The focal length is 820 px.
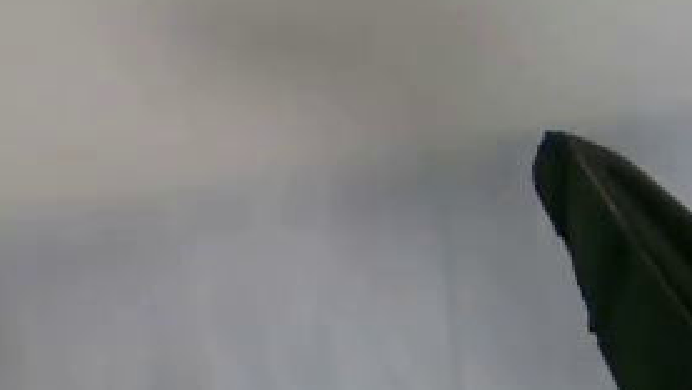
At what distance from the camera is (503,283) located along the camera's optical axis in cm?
68.2

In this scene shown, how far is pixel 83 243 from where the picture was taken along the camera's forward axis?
0.86 meters

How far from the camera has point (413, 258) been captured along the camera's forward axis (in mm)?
713

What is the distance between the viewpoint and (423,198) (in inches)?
28.01

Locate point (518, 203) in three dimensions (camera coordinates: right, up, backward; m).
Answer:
(0.130, -0.006, -0.683)

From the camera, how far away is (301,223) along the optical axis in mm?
757

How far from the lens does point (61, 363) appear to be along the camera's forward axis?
0.86 meters

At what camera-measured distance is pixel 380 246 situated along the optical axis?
0.72m

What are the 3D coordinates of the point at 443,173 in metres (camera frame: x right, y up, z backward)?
(0.076, 0.018, -0.706)

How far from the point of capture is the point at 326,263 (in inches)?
29.30

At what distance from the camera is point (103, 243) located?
2.788 feet
